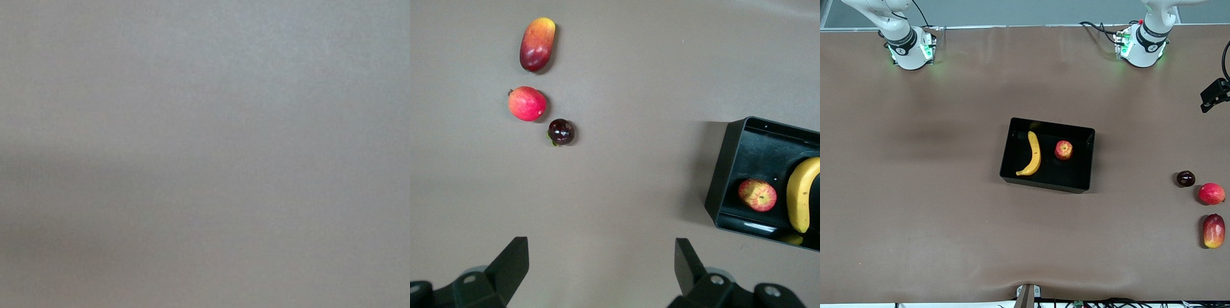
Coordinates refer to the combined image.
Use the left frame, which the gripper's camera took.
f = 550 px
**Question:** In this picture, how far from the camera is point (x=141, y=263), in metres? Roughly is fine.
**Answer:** 0.66 m, roughly.

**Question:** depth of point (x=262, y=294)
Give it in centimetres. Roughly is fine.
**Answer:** The depth is 67 cm.

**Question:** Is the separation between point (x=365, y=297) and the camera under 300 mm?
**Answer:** Nope.

